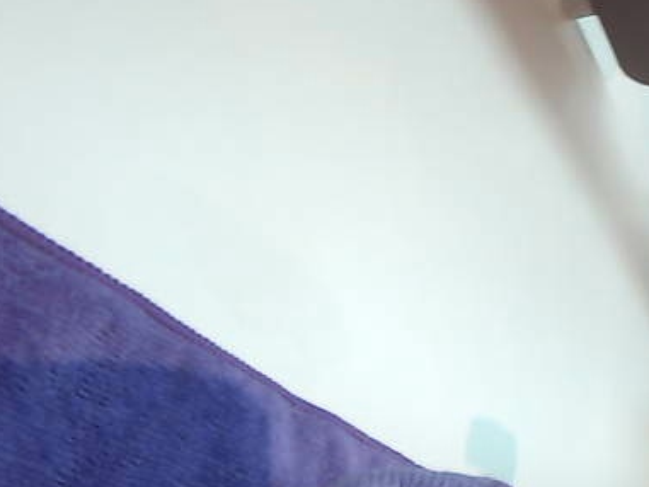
The estimated depth of the surface at 445,227 from the camera is 407 mm.
In camera coordinates, the surface at 89,358 has a depth of 224 mm.
The surface at 7,101 is at a depth of 214 mm.
Measured point to point, the surface at 89,358 and the surface at 63,266 are 27 mm apart.
Between the surface at 208,40 and the surface at 431,387, the one that comes first in depth is the surface at 208,40.
Measured from the camera, the surface at 63,266 is 221 mm away.
By my estimate, the surface at 254,40 is 297 mm from the camera.
